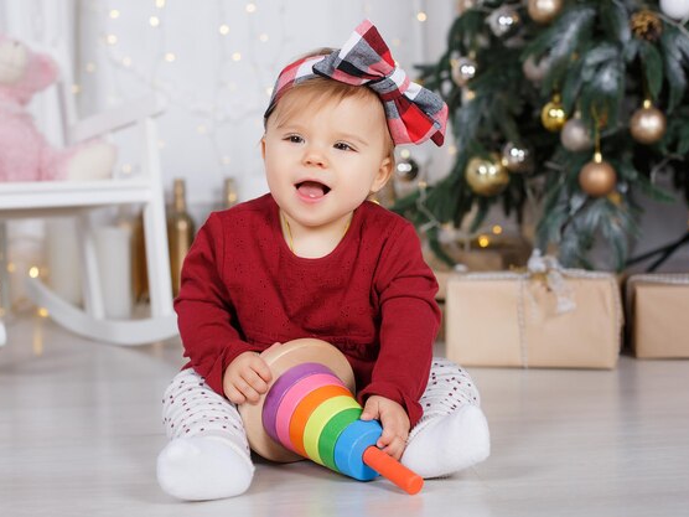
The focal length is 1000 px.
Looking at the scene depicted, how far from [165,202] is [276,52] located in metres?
0.47

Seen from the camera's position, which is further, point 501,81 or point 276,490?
point 501,81

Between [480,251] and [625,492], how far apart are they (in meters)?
1.18

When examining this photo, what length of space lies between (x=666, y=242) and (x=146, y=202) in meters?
1.13

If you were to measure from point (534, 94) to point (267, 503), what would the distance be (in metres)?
1.19

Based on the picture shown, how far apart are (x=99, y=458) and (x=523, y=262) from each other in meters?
1.24

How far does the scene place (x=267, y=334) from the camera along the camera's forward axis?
1.11m

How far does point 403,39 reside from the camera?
8.26ft

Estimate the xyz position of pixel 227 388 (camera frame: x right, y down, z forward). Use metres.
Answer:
(-0.12, 0.13, 1.02)

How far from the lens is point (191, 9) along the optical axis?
250 centimetres

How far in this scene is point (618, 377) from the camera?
148cm

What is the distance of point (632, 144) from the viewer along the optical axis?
173cm

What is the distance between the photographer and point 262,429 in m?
1.02

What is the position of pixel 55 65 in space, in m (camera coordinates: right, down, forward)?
(-0.58, -0.39, 2.03)

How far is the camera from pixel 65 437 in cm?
120

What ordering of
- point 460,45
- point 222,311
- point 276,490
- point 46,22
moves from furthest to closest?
point 46,22 > point 460,45 > point 222,311 > point 276,490

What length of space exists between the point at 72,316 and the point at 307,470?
1181 mm

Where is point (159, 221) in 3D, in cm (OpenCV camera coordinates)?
(-34, -7, 184)

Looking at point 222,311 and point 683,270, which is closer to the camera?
point 222,311

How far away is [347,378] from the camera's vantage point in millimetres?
1065

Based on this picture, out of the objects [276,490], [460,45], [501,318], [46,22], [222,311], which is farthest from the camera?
[46,22]

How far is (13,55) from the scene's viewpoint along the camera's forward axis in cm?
194

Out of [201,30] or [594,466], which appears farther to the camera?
[201,30]
